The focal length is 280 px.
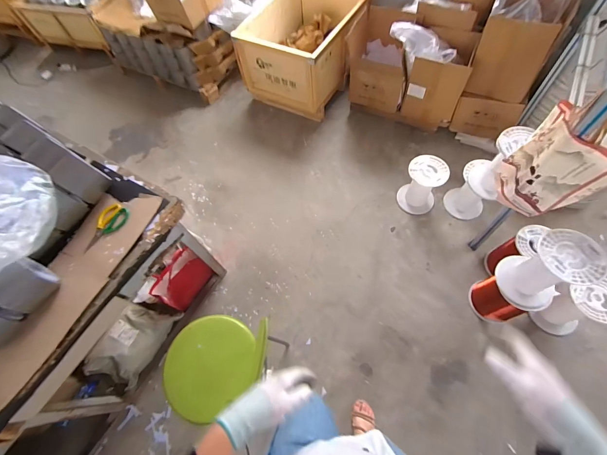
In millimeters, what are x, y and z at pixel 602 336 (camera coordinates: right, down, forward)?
(1502, 550, 1429)

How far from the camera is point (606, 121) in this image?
33.01 inches

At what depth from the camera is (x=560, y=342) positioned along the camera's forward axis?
4.850 feet

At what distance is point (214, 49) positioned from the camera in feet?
7.16

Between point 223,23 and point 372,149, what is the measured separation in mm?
1452

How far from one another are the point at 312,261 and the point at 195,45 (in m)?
1.76

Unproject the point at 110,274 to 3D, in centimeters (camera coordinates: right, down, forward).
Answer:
(-62.0, 15.0, 91.4)

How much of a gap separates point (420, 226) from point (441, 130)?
91.1 centimetres

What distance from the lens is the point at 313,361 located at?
1442mm

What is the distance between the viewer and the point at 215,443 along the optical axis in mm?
407

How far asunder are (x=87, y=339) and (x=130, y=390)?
0.59 m

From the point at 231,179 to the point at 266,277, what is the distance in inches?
30.82

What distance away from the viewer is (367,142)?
6.995 feet

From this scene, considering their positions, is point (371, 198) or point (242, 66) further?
point (242, 66)

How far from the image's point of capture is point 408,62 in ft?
5.85

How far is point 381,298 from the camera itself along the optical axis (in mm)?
1566

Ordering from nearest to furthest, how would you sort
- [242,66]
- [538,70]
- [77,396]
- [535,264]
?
1. [535,264]
2. [77,396]
3. [538,70]
4. [242,66]

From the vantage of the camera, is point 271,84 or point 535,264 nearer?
point 535,264

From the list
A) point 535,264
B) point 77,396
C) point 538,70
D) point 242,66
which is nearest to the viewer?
point 535,264

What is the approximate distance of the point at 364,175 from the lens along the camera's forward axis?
6.472 feet

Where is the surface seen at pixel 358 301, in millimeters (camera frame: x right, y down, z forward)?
(301, 409, 1563)

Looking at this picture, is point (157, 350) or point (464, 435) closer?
point (464, 435)

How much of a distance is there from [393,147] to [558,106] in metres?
1.14
